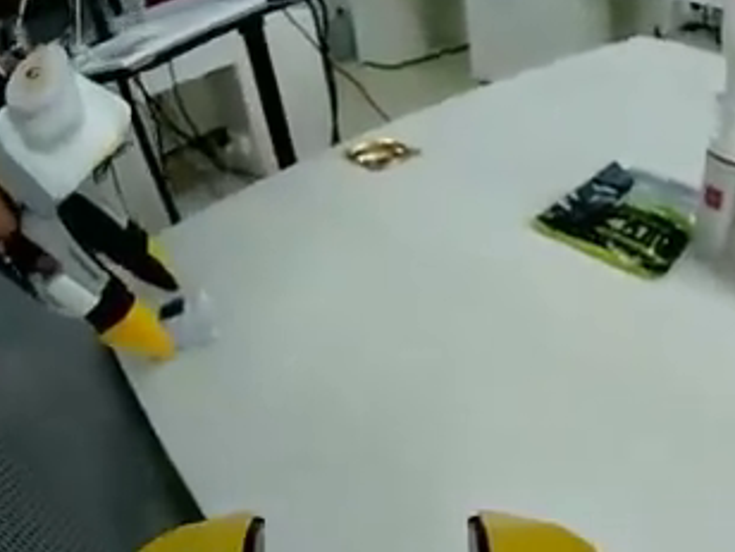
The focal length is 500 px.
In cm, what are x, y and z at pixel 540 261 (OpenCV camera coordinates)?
(12.6, -1.1, 35.4)

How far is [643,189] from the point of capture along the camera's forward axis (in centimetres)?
40.8

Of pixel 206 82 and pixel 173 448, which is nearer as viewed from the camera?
pixel 173 448

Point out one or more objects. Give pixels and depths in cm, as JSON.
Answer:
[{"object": "table", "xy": [600, 428], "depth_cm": 23.3}, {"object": "green packet", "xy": [624, 221], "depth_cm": 37.1}]

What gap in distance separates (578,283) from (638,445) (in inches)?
5.31

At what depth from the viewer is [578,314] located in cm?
30.4

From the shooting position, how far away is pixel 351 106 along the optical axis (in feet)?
9.755

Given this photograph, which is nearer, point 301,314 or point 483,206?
point 301,314

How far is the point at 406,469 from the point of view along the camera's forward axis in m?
0.234

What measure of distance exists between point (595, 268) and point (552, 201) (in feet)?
0.328

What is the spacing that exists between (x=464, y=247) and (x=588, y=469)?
204 millimetres

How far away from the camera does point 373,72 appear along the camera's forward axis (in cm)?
354.3

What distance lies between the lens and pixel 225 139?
7.063 feet

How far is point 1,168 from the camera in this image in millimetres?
209

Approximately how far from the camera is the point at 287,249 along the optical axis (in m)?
0.412

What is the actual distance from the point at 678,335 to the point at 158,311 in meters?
0.354

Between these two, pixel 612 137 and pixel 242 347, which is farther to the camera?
pixel 612 137

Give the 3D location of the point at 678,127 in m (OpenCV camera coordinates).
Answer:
(0.394, -0.192, 0.534)
